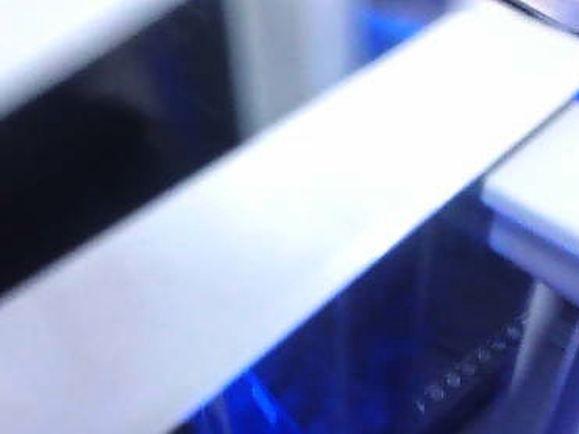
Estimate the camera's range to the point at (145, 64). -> 6.8 in
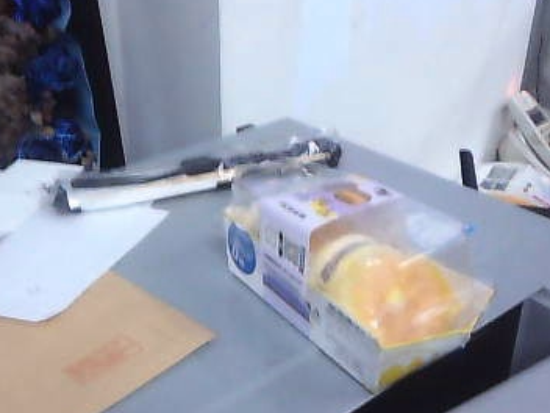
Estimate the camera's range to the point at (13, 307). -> 14.3 in
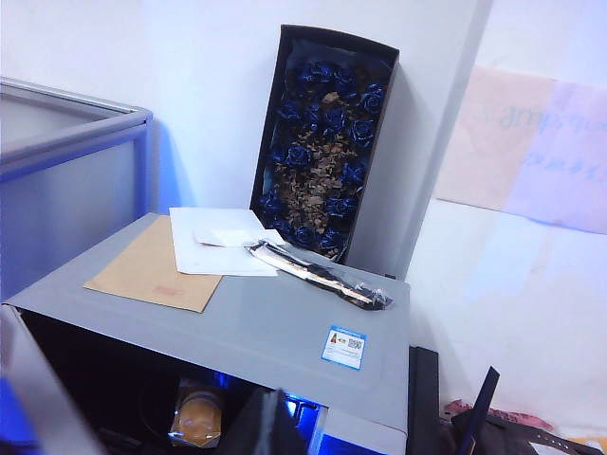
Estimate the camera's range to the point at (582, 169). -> 25.8 in
